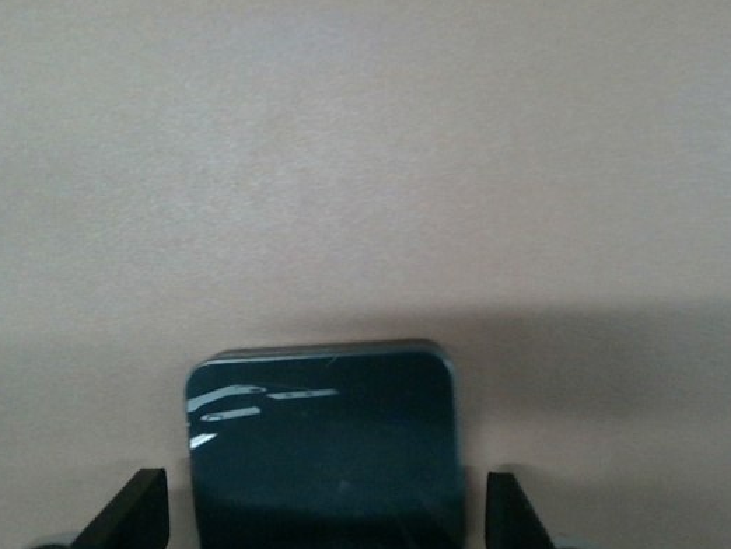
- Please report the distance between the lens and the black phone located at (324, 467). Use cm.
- It's roughly 14.0 centimeters from the lens.
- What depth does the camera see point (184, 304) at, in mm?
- About 159 millimeters.
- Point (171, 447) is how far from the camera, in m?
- It's about 0.160 meters away.
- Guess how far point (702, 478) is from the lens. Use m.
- I'd estimate 0.148 meters.
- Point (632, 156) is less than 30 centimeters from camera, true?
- yes
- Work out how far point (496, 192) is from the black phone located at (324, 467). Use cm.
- That's roughly 8.7 centimeters.
